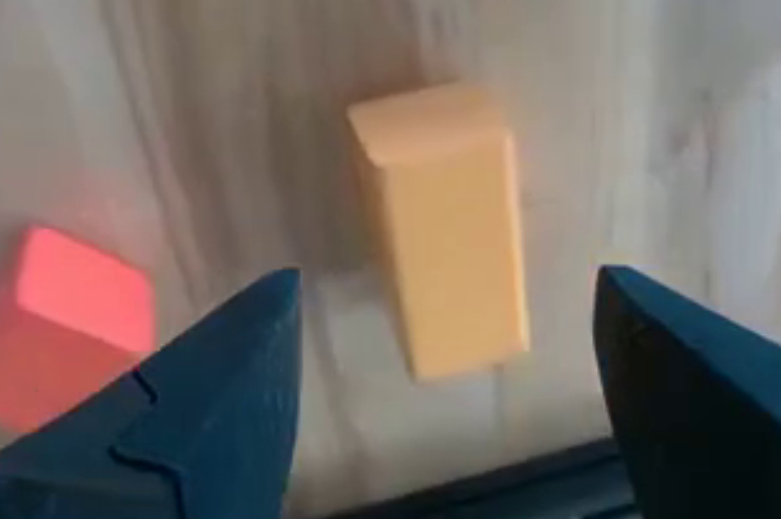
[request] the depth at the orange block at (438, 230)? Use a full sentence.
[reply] The range from the camera to the orange block at (438, 230) is 17.2 cm.
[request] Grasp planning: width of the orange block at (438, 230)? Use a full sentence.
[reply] Side to side, the width of the orange block at (438, 230) is about 2.9 cm.
